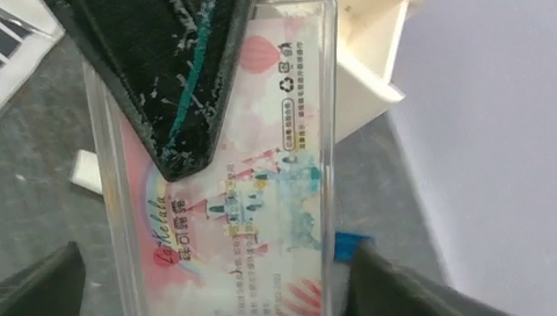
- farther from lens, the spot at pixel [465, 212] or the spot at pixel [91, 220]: the spot at pixel [465, 212]
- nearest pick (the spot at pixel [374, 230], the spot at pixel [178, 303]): the spot at pixel [178, 303]
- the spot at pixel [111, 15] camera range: 4.2 inches
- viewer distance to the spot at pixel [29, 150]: 15.8 inches
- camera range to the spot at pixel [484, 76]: 28.3 inches
